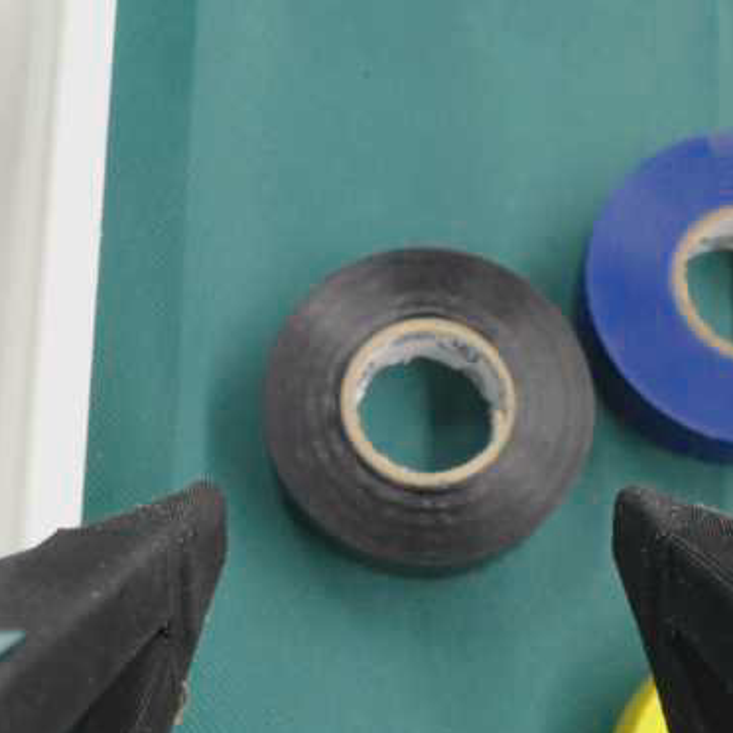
<question>is the black roll at (397, 306) thinner than 8.9 cm across</question>
<answer>yes</answer>
